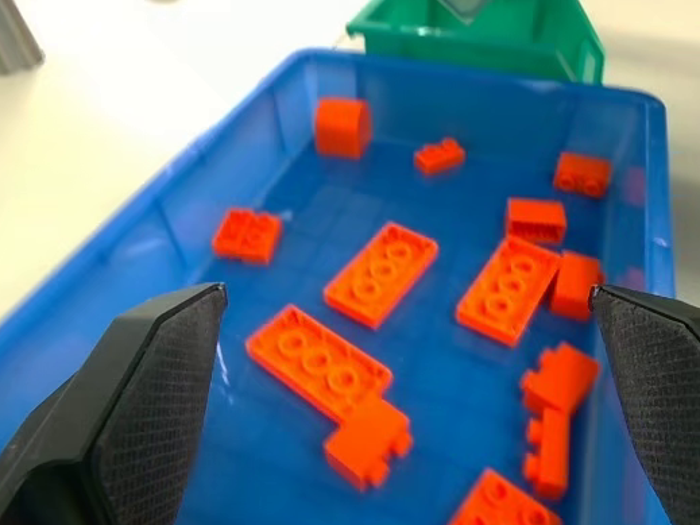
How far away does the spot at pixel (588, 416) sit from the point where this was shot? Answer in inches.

~8.2in

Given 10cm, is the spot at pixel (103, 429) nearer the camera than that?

Yes

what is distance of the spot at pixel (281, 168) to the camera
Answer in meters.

~0.346m

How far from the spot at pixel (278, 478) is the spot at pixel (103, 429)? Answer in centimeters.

~15.9cm

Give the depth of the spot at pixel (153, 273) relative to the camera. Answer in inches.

~9.9in

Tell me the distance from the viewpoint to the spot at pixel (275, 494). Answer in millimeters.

~200mm

